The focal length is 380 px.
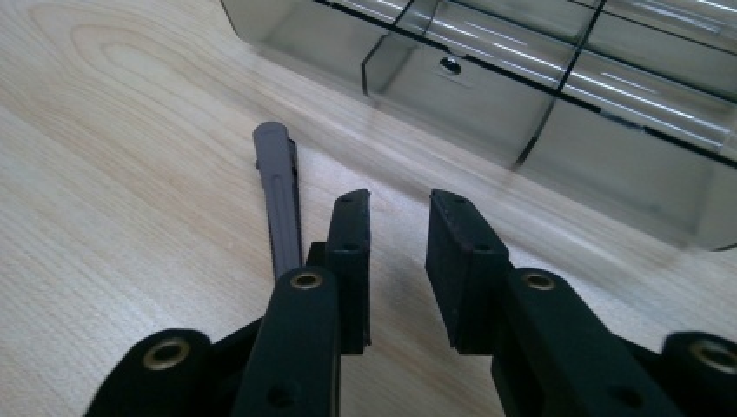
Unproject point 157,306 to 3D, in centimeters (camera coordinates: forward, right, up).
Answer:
(12.1, -6.8, -3.2)

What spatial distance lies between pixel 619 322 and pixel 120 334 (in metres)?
0.154

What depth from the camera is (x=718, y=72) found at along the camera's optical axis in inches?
5.83

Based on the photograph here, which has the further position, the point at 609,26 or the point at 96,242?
the point at 609,26

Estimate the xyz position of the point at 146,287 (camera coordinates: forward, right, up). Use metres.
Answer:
(0.124, -0.073, -0.026)

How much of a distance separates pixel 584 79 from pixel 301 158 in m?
0.116

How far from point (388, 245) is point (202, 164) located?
77 millimetres

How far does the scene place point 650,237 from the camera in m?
0.123

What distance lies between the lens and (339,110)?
5.87 inches

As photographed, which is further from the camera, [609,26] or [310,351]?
[609,26]

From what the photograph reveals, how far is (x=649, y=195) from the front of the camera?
0.114 metres

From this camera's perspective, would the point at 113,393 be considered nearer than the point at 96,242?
Yes

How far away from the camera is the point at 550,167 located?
0.130 m

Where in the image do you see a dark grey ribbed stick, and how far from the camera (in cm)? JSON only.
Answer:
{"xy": [280, 204], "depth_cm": 12.8}

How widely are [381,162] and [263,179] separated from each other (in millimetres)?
42

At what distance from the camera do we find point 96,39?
0.564 feet

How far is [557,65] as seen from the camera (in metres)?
0.153

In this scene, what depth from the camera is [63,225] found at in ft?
0.441
